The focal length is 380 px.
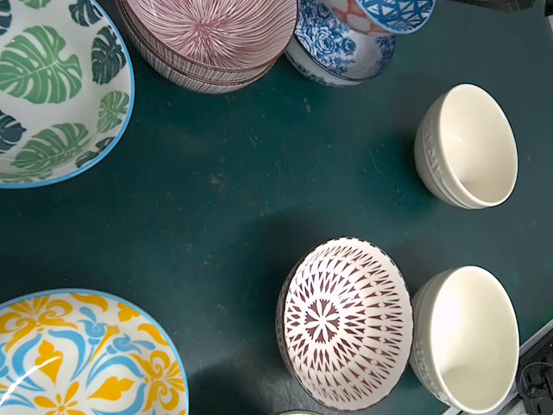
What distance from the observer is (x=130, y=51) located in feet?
0.971

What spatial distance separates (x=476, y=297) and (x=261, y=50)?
27.0cm

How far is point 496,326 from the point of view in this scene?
0.331 m

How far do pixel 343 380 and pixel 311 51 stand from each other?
0.776ft

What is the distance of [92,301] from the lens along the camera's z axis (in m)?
0.203

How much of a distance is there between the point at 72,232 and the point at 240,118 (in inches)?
5.74

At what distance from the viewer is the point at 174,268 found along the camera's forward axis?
27.5 cm

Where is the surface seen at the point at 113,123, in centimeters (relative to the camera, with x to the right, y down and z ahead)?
(-9.0, -4.3, 22.9)

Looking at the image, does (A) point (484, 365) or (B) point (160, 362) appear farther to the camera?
(A) point (484, 365)

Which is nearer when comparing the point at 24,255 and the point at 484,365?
the point at 24,255

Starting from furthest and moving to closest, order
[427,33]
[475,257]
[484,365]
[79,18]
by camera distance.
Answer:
[427,33] → [475,257] → [484,365] → [79,18]

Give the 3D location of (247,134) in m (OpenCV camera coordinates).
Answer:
(-0.022, -0.054, 0.321)

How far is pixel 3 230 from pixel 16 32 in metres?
0.110

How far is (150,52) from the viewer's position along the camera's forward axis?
9.50 inches

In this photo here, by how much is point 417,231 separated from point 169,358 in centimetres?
26.8

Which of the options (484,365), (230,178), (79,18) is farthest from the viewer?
(484,365)

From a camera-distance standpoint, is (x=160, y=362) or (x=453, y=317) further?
(x=453, y=317)

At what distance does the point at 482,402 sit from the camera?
298 millimetres

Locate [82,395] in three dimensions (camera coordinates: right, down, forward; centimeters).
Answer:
(-11.1, 10.3, 22.6)

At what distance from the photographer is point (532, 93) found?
527 mm

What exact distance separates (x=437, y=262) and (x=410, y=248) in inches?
1.52

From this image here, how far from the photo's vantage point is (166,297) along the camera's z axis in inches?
10.54

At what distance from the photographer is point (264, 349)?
0.288m
